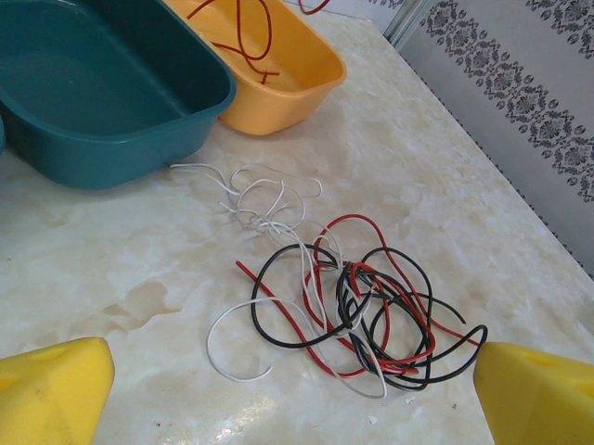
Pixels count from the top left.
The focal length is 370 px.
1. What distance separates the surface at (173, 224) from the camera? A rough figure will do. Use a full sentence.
The z-distance from the camera to the surface at (173, 224) is 27 cm.
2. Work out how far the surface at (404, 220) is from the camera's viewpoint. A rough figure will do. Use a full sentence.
The z-distance from the camera to the surface at (404, 220) is 40 cm.
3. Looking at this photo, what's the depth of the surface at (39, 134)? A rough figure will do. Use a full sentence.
The range from the camera to the surface at (39, 134) is 20 cm.
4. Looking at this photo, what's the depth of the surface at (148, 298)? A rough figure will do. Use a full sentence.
The camera is separated from the surface at (148, 298) by 23 cm.
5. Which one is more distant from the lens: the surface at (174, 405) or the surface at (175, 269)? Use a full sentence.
For the surface at (174, 405) versus the surface at (175, 269), the deeper object is the surface at (175, 269).
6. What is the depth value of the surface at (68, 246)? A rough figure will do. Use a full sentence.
The range from the camera to the surface at (68, 246) is 23 cm.
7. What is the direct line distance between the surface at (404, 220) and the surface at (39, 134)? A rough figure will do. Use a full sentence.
The vector from the surface at (404, 220) to the surface at (39, 134) has a length of 34 cm.
